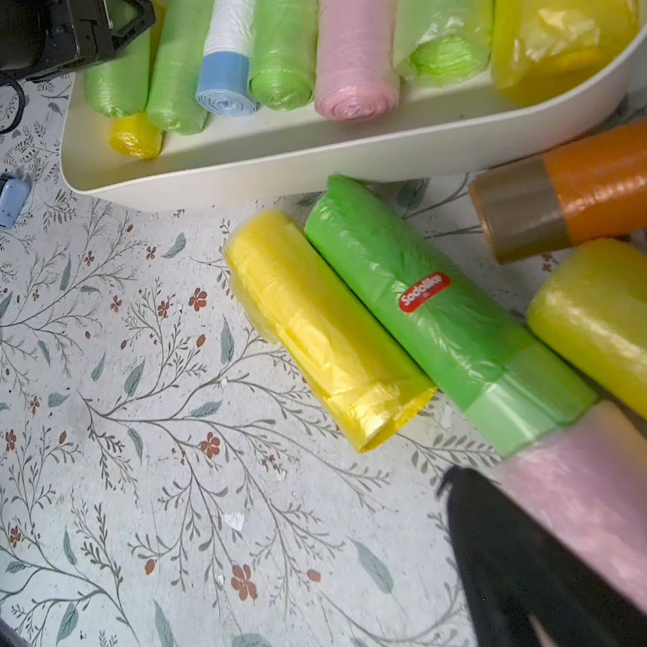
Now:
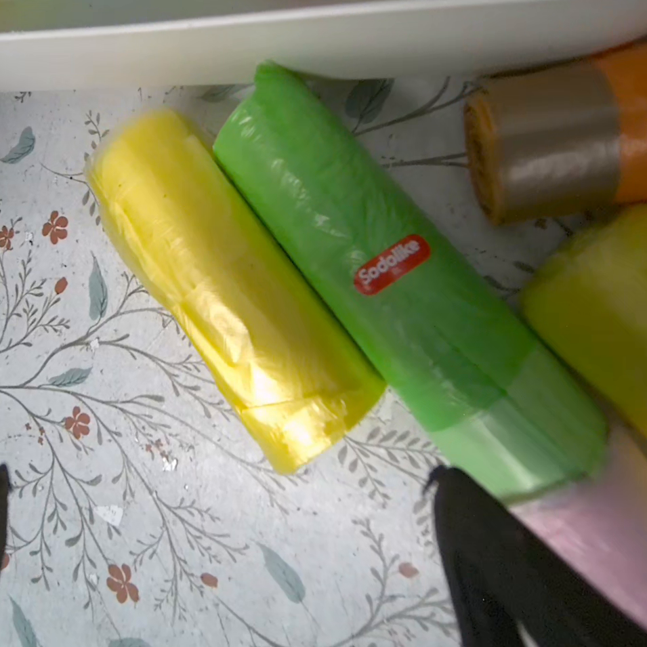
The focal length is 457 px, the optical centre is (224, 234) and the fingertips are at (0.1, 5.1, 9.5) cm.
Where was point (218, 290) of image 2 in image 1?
[309, 316]
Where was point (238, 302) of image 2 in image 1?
[321, 323]
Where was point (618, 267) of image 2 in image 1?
[571, 279]
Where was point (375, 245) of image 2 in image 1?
[411, 279]
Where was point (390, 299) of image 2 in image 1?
[423, 314]
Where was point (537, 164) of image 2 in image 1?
[509, 220]
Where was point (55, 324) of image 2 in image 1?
[195, 369]
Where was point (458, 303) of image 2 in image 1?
[471, 313]
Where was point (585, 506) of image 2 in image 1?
[570, 442]
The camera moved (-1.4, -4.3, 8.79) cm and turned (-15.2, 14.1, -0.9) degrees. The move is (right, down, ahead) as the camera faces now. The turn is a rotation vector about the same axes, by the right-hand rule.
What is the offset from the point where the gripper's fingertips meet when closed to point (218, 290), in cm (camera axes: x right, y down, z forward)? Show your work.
Same point in image 1: (309, 316)
Lens distortion: small
Without the rotation = (309, 316) rotated by (15.2, -14.1, 0.9) degrees = (194, 193)
Disparity in y = 193 - 290 = -97 px
Pixels from centre = 193 - 234 = -41 px
Depth = (focal length * move down - pixels from centre * move ahead) / disparity = (457 * (-4.3) - (-41) * 8.79) / (-97) = (-1965.1 - (-360.39)) / (-97) = -1604.71 / (-97) = 16.5 cm
Right of the camera = (x - centre x) * depth / focal length = (218 - 224) * 16.5 / 457 = -0.2 cm
Down from the camera = (y - centre y) * depth / focal length = (290 - 234) * 16.5 / 457 = 2.0 cm
Offset = (right, down, depth) - fingertips = (-0.2, 2.0, 16.5) - (0.1, 5.1, 9.5) = (-0.3, -3.1, 7.0) cm
Would the fingertips close on that exact spot? no
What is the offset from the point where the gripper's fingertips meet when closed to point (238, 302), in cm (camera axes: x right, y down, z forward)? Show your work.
Same point in image 1: (321, 323)
Lens distortion: small
Without the rotation = (321, 323) rotated by (15.2, -14.1, 0.9) degrees = (205, 200)
Disparity in y = 200 - 302 = -102 px
Pixels from centre = 200 - 234 = -34 px
Depth = (focal length * move down - pixels from centre * move ahead) / disparity = (457 * (-4.3) - (-34) * 8.79) / (-102) = (-1965.1 - (-298.86)) / (-102) = -1666.24 / (-102) = 16.3 cm
Right of the camera = (x - centre x) * depth / focal length = (238 - 224) * 16.3 / 457 = 0.5 cm
Down from the camera = (y - centre y) * depth / focal length = (302 - 234) * 16.3 / 457 = 2.4 cm
Offset = (right, down, depth) - fingertips = (0.5, 2.4, 16.3) - (0.1, 5.1, 9.5) = (0.4, -2.7, 6.8) cm
Would the fingertips close on that exact spot? no
